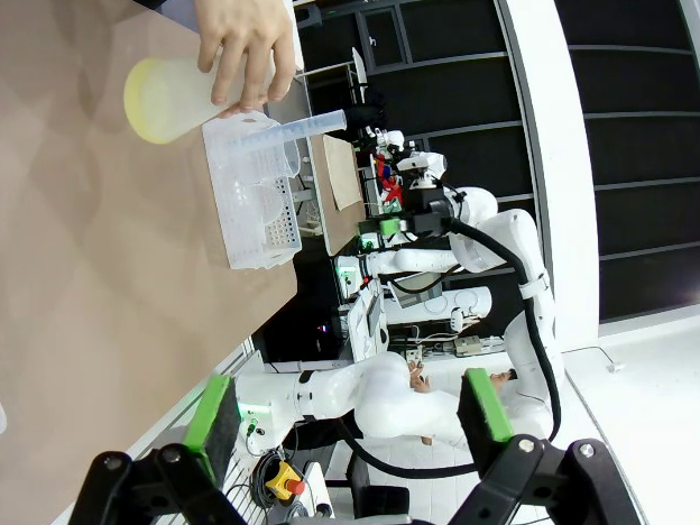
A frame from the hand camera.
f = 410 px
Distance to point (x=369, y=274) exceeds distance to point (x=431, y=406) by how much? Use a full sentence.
Behind point (x=431, y=406), at a greater camera distance, sits point (x=369, y=274), by 1.23 m.
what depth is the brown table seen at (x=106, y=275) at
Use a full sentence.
The brown table seen at (x=106, y=275) sits 0.41 m from the camera.
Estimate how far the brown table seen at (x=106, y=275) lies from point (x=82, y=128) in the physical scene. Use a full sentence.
A string stretched from point (x=82, y=128) to the brown table seen at (x=106, y=275) would measure 0.18 m.
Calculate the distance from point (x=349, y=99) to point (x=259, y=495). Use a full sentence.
The vector from point (x=349, y=99) to point (x=259, y=495) has a length of 4.24 m.
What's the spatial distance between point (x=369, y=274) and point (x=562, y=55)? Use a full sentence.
Going straight from point (x=369, y=274) to point (x=562, y=55) covers 3.86 m.
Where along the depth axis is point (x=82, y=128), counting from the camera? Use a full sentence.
Relative to the camera, point (x=82, y=128) sits at a depth of 0.38 m.
